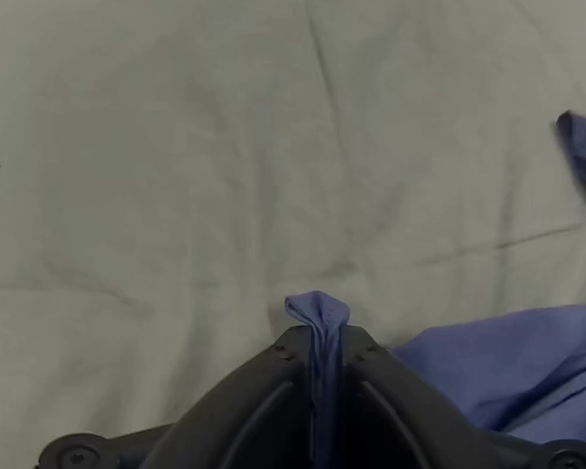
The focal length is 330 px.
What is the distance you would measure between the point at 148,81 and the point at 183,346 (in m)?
0.143

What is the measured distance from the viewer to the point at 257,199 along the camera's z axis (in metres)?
0.144

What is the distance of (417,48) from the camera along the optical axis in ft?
0.572

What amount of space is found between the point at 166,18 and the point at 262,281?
0.621 ft

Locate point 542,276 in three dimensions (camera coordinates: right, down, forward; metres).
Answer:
(0.112, 0.023, 0.124)

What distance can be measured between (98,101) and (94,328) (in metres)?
0.126

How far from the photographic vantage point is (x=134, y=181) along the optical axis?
0.486ft

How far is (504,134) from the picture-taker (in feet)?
0.504

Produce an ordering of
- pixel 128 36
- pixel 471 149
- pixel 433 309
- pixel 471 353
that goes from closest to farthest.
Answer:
pixel 471 353, pixel 433 309, pixel 471 149, pixel 128 36

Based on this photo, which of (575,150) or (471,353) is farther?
(575,150)

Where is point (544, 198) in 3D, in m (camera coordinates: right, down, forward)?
(0.127, -0.014, 0.137)

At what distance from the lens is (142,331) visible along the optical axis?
12.7cm

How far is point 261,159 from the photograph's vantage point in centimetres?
15.0

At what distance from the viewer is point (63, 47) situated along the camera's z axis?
7.31 inches

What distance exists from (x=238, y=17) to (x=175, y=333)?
189mm

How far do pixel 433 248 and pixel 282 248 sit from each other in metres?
0.064

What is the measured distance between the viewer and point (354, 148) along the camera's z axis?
0.496ft

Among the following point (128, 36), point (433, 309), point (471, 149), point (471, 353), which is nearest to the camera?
point (471, 353)

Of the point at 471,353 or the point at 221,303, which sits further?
the point at 221,303

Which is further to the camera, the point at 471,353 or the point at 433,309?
the point at 433,309

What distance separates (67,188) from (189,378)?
0.111 metres

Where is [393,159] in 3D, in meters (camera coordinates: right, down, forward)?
(0.047, -0.035, 0.149)

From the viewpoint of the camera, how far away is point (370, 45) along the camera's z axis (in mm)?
175
